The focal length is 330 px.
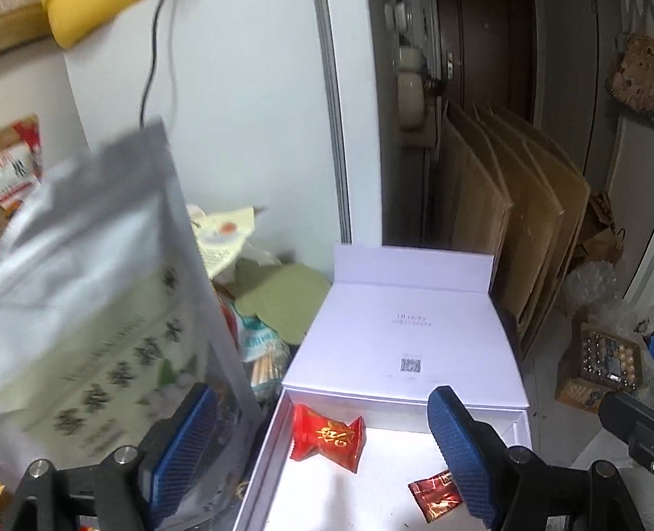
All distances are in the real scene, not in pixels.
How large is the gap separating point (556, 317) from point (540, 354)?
0.871 feet

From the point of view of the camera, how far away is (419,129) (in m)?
1.023

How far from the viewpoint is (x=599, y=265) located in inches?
41.99

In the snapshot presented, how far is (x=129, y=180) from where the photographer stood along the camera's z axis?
0.135 m

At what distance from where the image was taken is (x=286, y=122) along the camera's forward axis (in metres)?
0.368

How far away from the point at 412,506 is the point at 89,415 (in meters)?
0.256

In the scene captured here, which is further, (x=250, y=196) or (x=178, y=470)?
(x=250, y=196)

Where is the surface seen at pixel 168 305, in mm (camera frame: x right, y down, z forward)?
(-88, 21, 167)

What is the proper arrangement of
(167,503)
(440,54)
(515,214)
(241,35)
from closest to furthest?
(167,503)
(241,35)
(515,214)
(440,54)

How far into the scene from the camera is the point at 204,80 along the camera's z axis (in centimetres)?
35.1

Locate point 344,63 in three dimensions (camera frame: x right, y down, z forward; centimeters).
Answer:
(1.9, -22.0, 30.8)

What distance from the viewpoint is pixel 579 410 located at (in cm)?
87.8

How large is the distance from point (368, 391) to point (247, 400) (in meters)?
0.105

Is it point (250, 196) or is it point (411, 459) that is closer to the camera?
point (411, 459)

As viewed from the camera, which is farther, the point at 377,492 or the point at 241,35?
the point at 241,35

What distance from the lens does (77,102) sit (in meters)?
0.398

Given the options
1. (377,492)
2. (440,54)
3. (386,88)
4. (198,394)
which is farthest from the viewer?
(440,54)

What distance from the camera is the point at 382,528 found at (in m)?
0.206

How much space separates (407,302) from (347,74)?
0.921 feet

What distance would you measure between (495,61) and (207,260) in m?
3.200

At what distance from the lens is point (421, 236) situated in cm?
116.0

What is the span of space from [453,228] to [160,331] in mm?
640

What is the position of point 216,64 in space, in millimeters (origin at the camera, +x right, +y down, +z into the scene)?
(-132, -252, 335)
